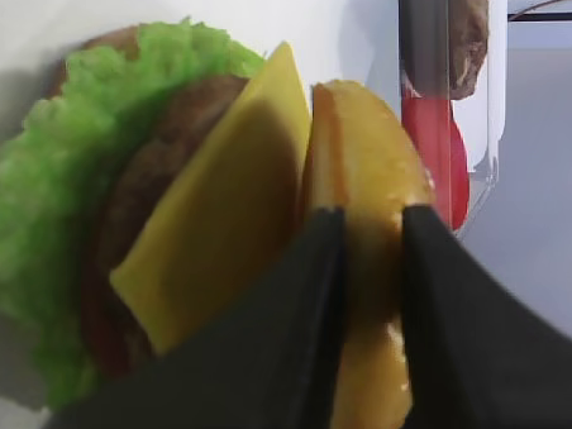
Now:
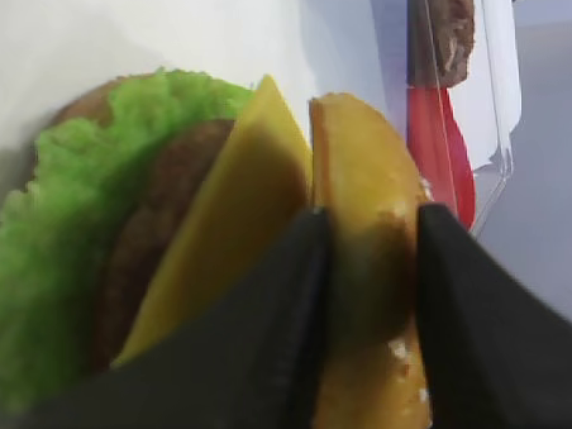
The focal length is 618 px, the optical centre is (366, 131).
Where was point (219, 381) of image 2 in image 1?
on the gripper
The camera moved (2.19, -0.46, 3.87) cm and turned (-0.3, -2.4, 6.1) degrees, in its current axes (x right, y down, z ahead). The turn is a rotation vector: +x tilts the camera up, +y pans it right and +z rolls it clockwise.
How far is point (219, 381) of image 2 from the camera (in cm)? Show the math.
In image 1: it moves with the camera, so can't triangulate
Depth by eye: about 6.2 cm
